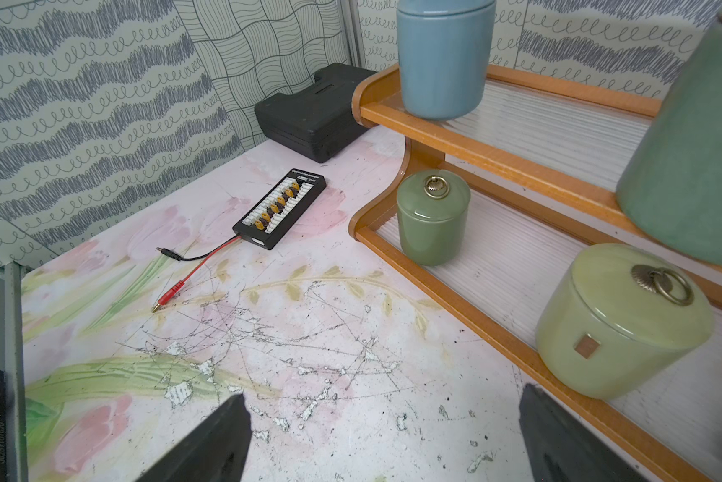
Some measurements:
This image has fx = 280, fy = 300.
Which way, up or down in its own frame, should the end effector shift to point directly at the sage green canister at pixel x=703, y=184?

Up

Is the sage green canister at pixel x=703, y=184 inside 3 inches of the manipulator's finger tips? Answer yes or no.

No

